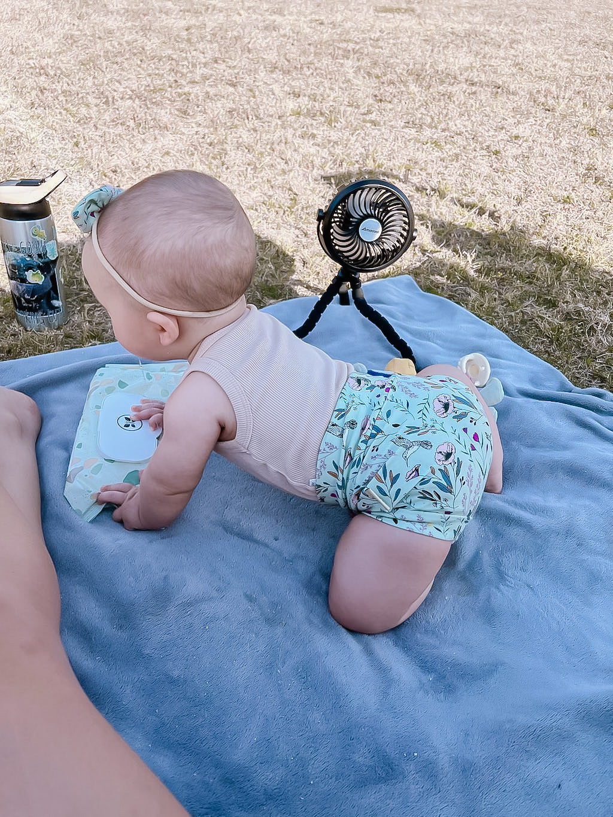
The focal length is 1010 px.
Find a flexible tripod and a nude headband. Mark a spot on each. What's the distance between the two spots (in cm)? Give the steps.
Flexible tripod: pixel (361, 306), depth ≈ 120.1 cm
Nude headband: pixel (91, 222), depth ≈ 88.6 cm
Difference in the image plane ≈ 25.7 cm
Depth difference = 120.1 - 88.6 = 31.5 cm
Straight-line distance = √(difference in the image plane² + depth difference²) = √(25.7² + 31.5²) = 40.7 cm
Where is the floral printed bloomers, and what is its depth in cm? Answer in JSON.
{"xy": [407, 452], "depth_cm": 89.2}
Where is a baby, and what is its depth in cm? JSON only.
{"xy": [282, 400], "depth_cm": 90.8}
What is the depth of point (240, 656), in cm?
85.0
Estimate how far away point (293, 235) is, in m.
1.64
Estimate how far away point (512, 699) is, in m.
0.84
